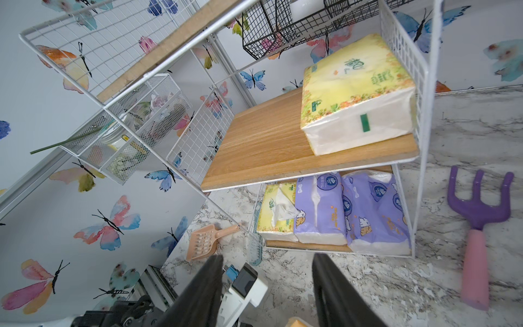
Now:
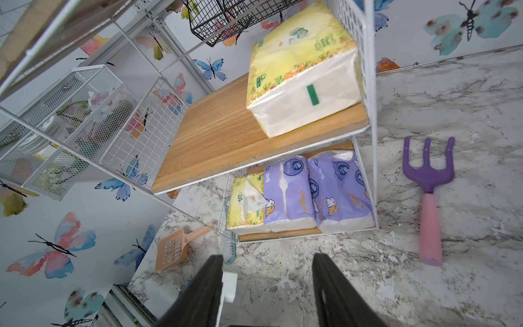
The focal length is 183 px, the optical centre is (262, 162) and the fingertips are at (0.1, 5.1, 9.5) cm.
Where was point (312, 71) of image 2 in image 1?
[368, 103]
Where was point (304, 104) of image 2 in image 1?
[355, 130]
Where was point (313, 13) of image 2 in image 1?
[369, 46]
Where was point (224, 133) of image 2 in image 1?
[270, 145]
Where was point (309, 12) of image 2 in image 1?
[365, 44]
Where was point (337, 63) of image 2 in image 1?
[394, 98]
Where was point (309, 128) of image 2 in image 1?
[356, 151]
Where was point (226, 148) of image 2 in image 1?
[272, 159]
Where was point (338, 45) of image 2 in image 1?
[396, 82]
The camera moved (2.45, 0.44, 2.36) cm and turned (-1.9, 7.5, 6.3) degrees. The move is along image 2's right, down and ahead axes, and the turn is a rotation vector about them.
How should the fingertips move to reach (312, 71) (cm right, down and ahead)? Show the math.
Same point in image 1: (368, 103)
Lens distortion: small, but non-square pixels can throw off triangulation
Depth by eye ≈ 13.9 cm
Right of the camera ≈ 3.8 cm
Down from the camera ≈ -6.4 cm
From the fingertips = (right, down, depth) - fingertips = (3.8, -6.4, 13.9) - (0.1, 5.1, 9.5) = (3.7, -11.5, 4.4) cm
If I closed now, would that point be between the fingertips? no
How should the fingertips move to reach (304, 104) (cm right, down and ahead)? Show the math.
Same point in image 1: (355, 130)
Lens distortion: small
Corrected for the turn = (355, 130) rotated by (1.9, -7.5, -6.3) degrees = (323, 117)
Disparity in x = 323 - 304 = 19 px
Pixels from centre = 323 - 262 = 61 px
Depth = (focal length · move right - pixels from centre · move ahead) / disparity = (183 · 2.45 - 61 · 2.36) / 19 = (448.35 - 143.96) / 19 = 304.39 / 19 = 16.0 cm
Right of the camera ≈ 3.6 cm
Down from the camera ≈ -4.7 cm
From the fingertips = (right, down, depth) - fingertips = (3.6, -4.7, 16.0) - (0.1, 5.1, 9.5) = (3.5, -9.8, 6.5) cm
If I closed now, would that point be between the fingertips? no
